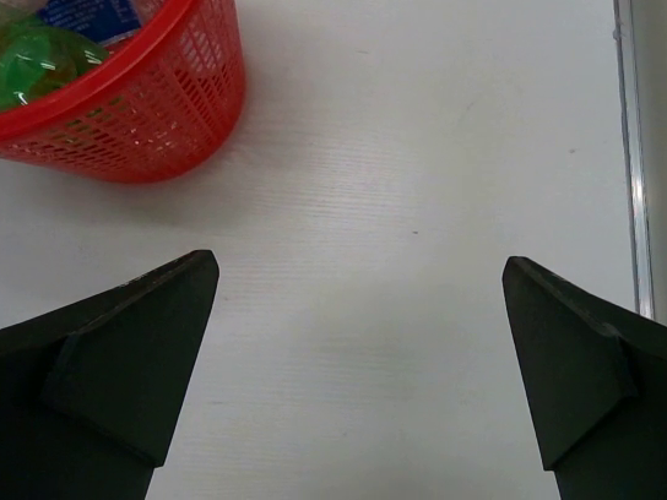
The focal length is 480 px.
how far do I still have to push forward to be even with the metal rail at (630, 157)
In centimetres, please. Depth-wise, along the approach, the metal rail at (630, 157) lies in front of the fingers by 24.1 cm.
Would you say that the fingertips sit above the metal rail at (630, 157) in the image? No.
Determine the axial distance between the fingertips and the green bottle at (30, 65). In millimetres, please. Looking down the gripper's axis, the fingertips are behind the green bottle at (30, 65) by 122 mm.
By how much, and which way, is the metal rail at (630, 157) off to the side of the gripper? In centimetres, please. The lateral move that lines the hand up with the metal rail at (630, 157) is 23.9 cm to the right.
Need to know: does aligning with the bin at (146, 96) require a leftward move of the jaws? Yes.
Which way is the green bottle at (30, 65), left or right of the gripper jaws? In the photo, the green bottle at (30, 65) is found to the left of the gripper.
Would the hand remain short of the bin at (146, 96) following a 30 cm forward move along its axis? No.
